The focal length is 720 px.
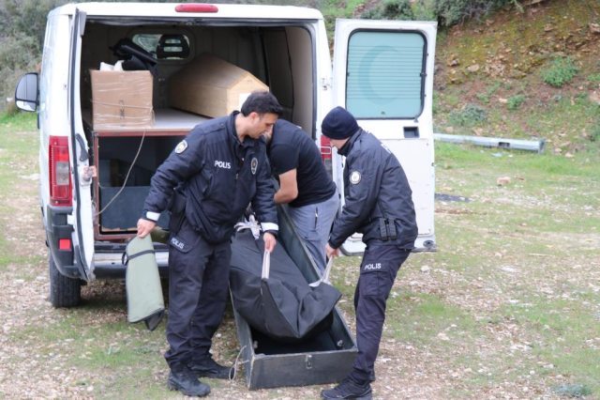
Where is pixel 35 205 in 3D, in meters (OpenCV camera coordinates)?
(-3.33, 0.06, 9.10)

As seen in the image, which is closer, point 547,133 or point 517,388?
point 517,388

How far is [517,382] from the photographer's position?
4.47m

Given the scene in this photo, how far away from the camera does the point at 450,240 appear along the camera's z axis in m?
7.91

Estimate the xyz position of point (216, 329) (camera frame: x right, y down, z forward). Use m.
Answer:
(-0.51, 0.79, 4.42)

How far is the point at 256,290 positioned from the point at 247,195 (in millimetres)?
572

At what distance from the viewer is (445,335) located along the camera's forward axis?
17.2ft

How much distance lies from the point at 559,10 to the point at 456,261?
1118cm

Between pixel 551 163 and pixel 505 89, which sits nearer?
pixel 551 163

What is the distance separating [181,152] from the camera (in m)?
4.01

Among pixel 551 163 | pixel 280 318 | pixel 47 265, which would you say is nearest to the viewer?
pixel 280 318

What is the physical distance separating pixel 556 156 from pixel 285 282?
33.3ft

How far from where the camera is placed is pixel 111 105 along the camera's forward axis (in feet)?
16.9

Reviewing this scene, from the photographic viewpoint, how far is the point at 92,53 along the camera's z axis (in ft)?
22.5

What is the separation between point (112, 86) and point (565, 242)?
5.27m

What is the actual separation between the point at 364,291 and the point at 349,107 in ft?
5.75

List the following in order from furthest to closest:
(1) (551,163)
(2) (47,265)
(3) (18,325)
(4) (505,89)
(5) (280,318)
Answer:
(4) (505,89) → (1) (551,163) → (2) (47,265) → (3) (18,325) → (5) (280,318)

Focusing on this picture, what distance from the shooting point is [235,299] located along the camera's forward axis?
171 inches

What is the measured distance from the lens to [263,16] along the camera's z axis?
493cm

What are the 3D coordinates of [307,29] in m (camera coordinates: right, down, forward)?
(0.06, -1.21, 5.14)

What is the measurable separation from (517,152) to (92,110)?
9.97 metres

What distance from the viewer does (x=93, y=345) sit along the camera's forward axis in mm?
4762

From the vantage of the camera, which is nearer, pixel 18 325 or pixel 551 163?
pixel 18 325
